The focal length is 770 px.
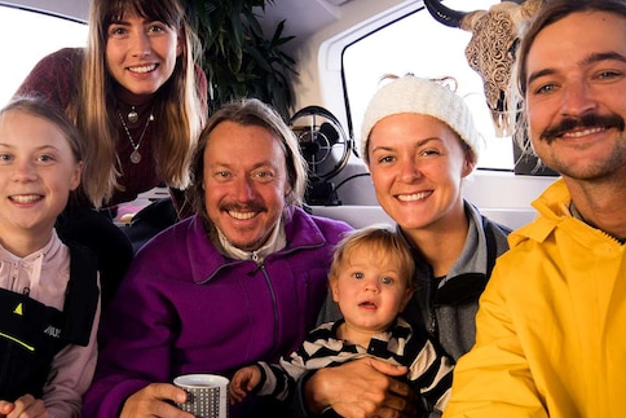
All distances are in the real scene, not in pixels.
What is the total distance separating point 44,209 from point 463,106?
3.71 ft

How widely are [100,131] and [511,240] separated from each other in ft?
5.31

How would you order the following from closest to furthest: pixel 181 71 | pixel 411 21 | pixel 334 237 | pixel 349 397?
pixel 349 397, pixel 334 237, pixel 181 71, pixel 411 21

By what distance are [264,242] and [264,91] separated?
3.93m

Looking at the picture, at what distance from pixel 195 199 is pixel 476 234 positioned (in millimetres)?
831

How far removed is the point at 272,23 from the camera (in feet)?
19.8

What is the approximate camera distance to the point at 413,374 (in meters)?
1.93

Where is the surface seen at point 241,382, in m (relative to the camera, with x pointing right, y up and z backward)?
(-0.18, -0.44, -1.93)

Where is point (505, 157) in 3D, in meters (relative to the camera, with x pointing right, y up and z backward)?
(1.17, 0.31, -4.70)

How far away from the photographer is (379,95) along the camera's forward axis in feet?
7.06

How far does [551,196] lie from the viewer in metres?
1.59

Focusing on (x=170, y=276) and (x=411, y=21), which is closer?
(x=170, y=276)

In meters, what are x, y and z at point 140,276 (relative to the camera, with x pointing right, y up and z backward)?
(-0.47, -0.19, -2.13)

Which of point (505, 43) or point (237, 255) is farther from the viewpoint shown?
point (505, 43)

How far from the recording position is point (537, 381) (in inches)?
52.8

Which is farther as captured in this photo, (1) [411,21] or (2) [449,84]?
(1) [411,21]

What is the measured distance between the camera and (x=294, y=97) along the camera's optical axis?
6319 millimetres

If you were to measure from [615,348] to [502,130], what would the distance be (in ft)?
7.50

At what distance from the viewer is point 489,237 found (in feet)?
6.87

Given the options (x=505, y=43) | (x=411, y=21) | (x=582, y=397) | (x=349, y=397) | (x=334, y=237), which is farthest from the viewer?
(x=411, y=21)

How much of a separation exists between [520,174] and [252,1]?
7.74 feet

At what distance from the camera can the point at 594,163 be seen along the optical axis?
1515mm

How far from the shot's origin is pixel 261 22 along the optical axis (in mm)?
6042
